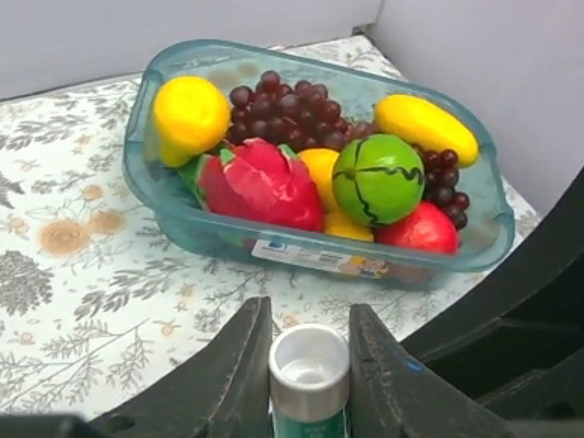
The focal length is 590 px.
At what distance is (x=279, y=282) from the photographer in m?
0.554

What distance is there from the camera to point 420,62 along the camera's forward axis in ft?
2.779

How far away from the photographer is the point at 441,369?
14.8 cm

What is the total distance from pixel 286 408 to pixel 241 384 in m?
0.045

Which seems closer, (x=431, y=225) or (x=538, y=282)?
(x=538, y=282)

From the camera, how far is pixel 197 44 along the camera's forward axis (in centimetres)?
61.0

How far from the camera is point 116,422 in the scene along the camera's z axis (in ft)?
0.242

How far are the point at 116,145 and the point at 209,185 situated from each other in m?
0.143

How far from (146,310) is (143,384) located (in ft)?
0.217

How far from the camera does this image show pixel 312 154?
578 millimetres

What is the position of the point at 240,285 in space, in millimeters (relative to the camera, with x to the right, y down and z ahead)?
(-47, 61, 540)

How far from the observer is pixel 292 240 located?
48.8 cm

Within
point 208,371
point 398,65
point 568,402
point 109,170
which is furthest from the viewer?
point 398,65

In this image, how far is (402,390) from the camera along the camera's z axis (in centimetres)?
8.6

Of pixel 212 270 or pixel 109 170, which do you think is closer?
pixel 212 270

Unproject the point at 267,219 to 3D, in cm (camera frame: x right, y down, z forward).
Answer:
(-2.1, 0.0, 50.4)

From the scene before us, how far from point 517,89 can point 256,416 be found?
28.00 inches

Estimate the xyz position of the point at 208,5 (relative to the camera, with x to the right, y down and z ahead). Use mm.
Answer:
(-97, -249, 703)

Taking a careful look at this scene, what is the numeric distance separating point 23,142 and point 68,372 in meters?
0.251

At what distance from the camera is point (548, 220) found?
0.478 feet

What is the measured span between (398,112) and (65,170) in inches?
13.32

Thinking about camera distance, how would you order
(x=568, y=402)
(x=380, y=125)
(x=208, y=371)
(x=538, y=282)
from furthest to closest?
(x=380, y=125)
(x=538, y=282)
(x=568, y=402)
(x=208, y=371)

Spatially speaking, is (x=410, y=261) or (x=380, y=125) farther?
(x=380, y=125)
